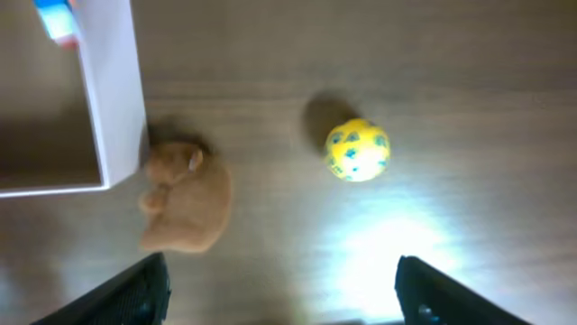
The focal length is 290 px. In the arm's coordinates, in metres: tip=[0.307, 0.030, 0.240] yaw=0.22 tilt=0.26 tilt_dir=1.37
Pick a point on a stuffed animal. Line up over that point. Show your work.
Stuffed animal: at (185, 207)
Spot straight below the gripper: (263, 149)
Error right in the image ≈ -0.075 m
Error up in the image ≈ -0.042 m
Image right, in the arm's axes = (cos(yaw), sin(yaw)) = (cos(0.22), sin(0.22)) = (0.976, 0.218)
Image up, in the arm's axes = (-sin(yaw), cos(yaw)) = (-0.218, 0.976)
Move = error right * image right + error up * image up = -0.075 * (0.976, 0.218) + (-0.042) * (-0.218, 0.976) = (-0.064, -0.057) m
Target = tip + move = (0.307, 0.030) + (-0.064, -0.057) = (0.243, -0.027) m
Length of the move = sqrt((-0.064)^2 + (-0.057)^2) = 0.086 m
Already lined up (within 0.02 m)? 0.086 >= 0.02, so no
